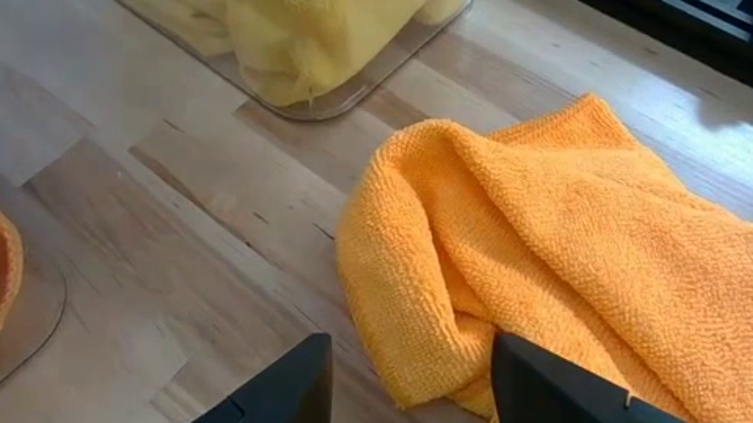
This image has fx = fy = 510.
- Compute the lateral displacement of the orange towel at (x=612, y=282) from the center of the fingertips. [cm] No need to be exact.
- 7 centimetres to the right
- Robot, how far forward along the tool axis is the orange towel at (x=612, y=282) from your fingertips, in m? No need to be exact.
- 0.06 metres
